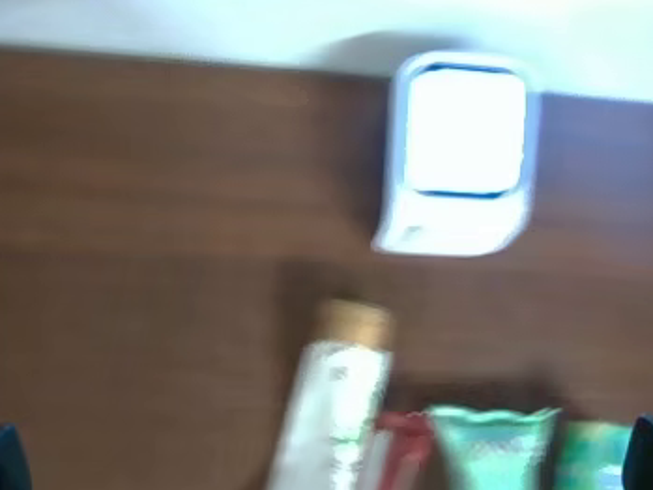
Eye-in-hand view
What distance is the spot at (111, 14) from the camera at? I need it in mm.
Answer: 419 mm.
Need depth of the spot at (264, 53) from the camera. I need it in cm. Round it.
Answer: 46 cm.
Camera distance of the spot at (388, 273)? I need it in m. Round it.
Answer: 0.44 m.
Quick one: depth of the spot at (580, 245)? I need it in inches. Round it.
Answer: 18 in.
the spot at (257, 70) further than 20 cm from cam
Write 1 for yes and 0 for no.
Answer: 1
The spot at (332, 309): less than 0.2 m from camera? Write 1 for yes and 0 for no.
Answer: 0
